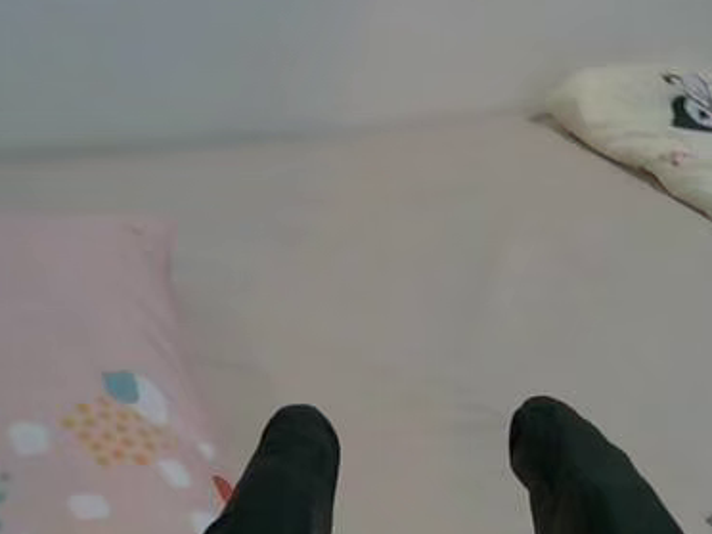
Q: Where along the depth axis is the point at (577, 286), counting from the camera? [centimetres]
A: 88.1 cm
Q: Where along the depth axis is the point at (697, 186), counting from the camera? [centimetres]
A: 105.8 cm
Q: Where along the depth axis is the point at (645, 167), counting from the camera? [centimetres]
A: 111.6 cm
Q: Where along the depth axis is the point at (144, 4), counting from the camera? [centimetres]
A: 90.3 cm
